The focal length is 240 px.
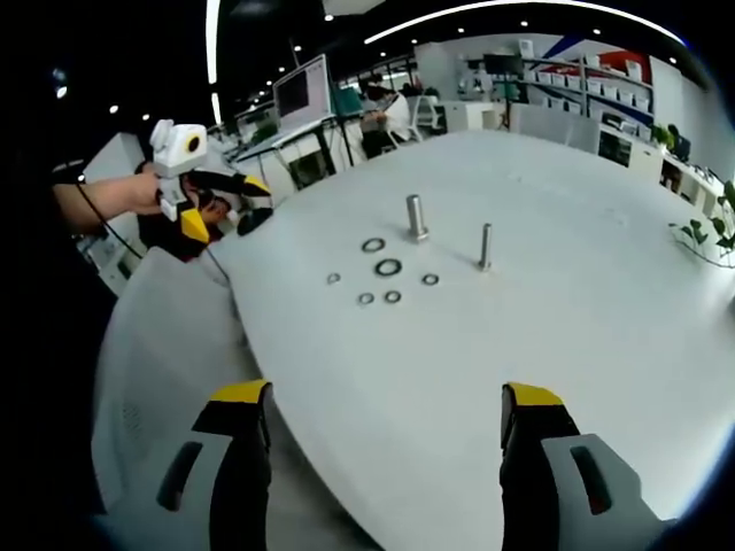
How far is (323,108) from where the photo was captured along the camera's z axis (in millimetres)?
646

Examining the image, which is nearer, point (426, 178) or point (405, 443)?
point (405, 443)

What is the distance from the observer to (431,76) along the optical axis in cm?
301.5

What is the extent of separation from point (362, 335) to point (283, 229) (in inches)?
13.33

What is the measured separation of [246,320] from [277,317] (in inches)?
2.11

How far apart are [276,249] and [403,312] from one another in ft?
0.93

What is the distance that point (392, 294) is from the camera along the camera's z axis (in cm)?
27.6

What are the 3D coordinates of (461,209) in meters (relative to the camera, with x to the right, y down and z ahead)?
(0.146, -0.122, 0.385)

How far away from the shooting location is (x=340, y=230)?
414 mm

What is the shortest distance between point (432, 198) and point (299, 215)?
28.7 cm

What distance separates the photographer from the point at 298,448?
6.71 inches

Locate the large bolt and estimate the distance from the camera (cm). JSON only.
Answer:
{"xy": [414, 217], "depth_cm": 31.3}

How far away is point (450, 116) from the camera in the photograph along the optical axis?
2.83 meters

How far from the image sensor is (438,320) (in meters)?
0.24

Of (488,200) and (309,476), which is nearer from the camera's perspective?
(309,476)

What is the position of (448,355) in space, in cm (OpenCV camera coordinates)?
(6.6, 6.7, 20.6)

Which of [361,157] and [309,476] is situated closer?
[309,476]

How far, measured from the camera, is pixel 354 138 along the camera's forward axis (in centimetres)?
207.1
